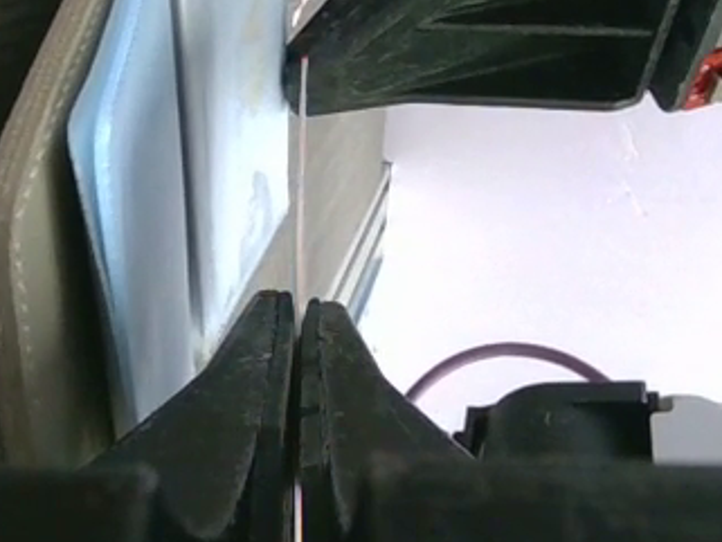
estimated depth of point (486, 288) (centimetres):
70.5
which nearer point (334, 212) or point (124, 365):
point (124, 365)
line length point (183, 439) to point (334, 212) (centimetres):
37.5
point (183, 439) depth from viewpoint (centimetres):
8.8
